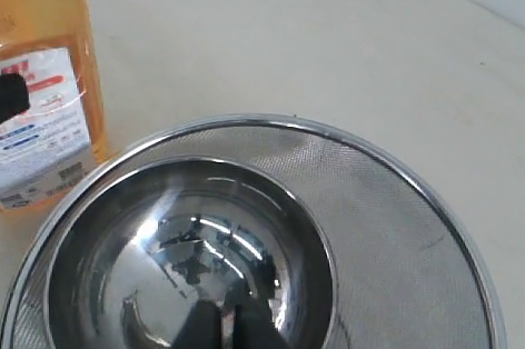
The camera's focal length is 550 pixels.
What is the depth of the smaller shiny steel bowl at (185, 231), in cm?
26.5
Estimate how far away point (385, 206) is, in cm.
28.8
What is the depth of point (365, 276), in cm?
30.5
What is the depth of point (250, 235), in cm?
28.2
